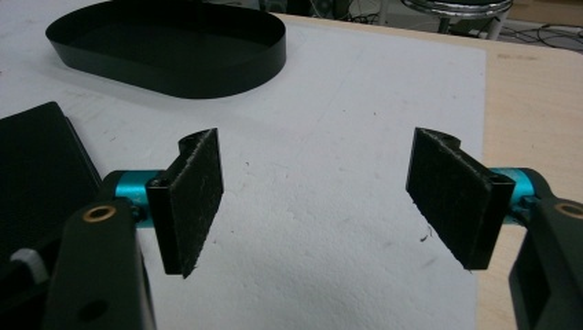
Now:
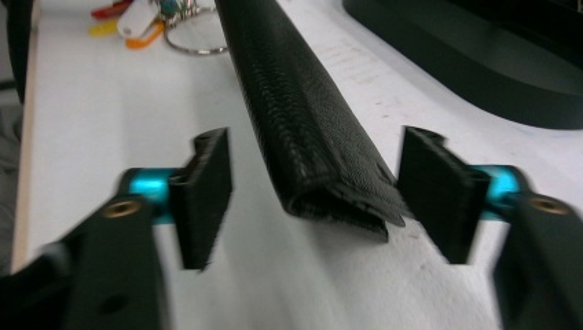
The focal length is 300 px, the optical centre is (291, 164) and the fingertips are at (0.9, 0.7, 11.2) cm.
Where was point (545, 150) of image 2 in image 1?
[240, 108]
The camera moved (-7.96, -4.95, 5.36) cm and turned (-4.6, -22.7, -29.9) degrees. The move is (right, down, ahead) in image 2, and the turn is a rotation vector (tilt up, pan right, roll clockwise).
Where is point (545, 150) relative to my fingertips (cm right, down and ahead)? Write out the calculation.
Match in image 1: (240, 108)
Lens distortion: small
Corrected for the turn = (240, 108) rotated by (4.6, 22.7, 29.9) degrees = (399, 94)
Shift in x = 399 - 545 = -146 px
Pixels from centre = 399 - 291 = 108 px
Depth = (focal length · move right - pixels from centre · move ahead) / shift = (300 · (-7.96) - 108 · 5.36) / (-146) = (-2388 - 578.88) / (-146) = -2966.88 / (-146) = 20.3 cm
Right of the camera ≈ 17.4 cm
Down from the camera ≈ -1.0 cm
From the fingertips = (right, down, depth) - fingertips = (17.4, -1.0, 20.3) - (0.9, 0.7, 11.2) = (16.5, -1.7, 9.1) cm
Between the fingers? no
